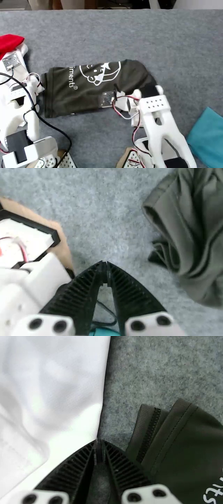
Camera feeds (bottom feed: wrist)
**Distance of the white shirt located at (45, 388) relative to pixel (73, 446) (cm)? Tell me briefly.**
The Euclidean distance from pixel (73, 446) to the white shirt located at (45, 388) measures 5.2 cm.

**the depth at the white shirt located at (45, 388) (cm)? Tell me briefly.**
The distance between the lens and the white shirt located at (45, 388) is 12.9 cm.

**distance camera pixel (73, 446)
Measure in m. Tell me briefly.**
In camera coordinates, pixel (73, 446) has a depth of 0.129 m.

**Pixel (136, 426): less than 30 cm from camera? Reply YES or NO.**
YES

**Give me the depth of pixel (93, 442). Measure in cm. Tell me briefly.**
The range from the camera to pixel (93, 442) is 12.0 cm.

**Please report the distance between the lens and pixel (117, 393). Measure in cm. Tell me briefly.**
The estimated depth of pixel (117, 393) from the camera is 14.8 cm.

